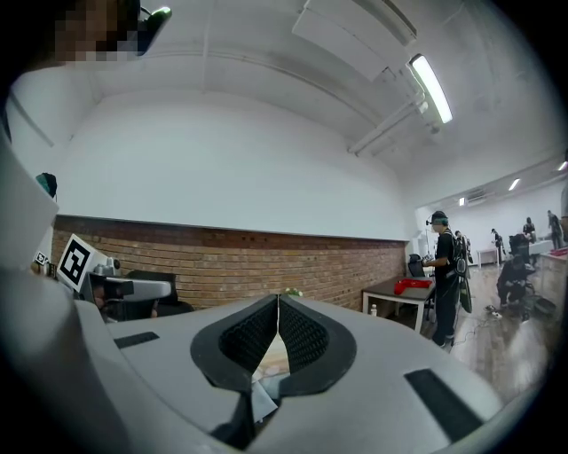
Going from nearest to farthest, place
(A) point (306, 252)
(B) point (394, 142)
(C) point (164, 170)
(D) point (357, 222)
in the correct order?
(C) point (164, 170), (A) point (306, 252), (D) point (357, 222), (B) point (394, 142)

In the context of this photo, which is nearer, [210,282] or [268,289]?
[210,282]

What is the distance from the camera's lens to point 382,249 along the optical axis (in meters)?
1.913

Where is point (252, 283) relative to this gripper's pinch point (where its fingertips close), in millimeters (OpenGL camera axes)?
(-248, -415, -973)

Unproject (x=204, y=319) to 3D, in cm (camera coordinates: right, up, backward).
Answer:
(-4.5, -5.3, -6.3)

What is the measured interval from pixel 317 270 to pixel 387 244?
5.311 ft

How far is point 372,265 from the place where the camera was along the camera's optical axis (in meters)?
1.730

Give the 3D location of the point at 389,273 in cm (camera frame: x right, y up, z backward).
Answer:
(182.7, -78.1, -189.2)

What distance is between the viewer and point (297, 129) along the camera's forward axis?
1468mm

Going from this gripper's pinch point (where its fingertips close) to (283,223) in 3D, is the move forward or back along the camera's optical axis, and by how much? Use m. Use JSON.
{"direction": "forward", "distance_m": 1.034}

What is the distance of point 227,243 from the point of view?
1068mm

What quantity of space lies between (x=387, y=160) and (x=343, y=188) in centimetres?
191.4

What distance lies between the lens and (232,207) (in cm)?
99.7

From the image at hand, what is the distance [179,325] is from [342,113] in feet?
7.929

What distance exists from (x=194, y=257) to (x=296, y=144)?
5.082 feet

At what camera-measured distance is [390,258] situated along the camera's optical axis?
1977 mm

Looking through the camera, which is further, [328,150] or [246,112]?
[328,150]

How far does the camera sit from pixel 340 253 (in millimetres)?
1513

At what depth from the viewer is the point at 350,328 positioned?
0.056 metres

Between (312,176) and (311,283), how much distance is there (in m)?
1.120

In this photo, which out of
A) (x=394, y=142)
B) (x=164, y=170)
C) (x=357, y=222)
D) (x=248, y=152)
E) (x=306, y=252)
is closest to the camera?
(x=164, y=170)

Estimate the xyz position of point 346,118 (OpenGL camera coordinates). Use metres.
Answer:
(0.956, 1.645, -1.571)

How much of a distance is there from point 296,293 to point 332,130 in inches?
91.05

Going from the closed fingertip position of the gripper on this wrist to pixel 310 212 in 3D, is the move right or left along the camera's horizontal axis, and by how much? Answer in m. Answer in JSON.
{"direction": "right", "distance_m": 0.272}

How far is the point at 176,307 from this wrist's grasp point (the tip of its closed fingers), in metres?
0.751

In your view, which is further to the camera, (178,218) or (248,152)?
(248,152)

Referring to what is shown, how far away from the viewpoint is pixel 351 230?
4.778ft
